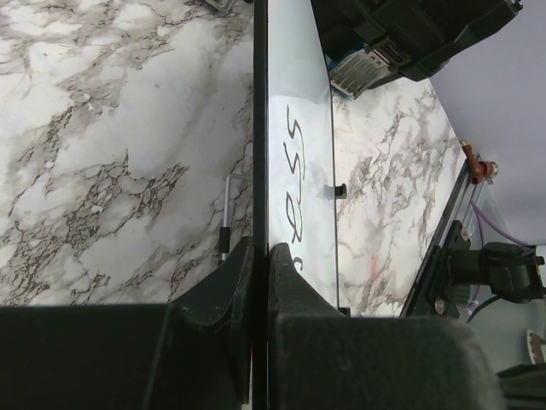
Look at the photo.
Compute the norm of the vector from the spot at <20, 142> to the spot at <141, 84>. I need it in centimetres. The distance is about 11.1cm.
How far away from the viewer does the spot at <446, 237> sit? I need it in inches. The camera is 25.1in from the spot at <446, 237>.
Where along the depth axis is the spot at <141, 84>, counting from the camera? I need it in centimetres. The spot at <141, 84> sits about 30.8cm away.
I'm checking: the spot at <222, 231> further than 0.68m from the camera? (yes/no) no
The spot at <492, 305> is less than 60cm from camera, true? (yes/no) no
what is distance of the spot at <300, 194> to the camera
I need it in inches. I'd estimate 7.8in.
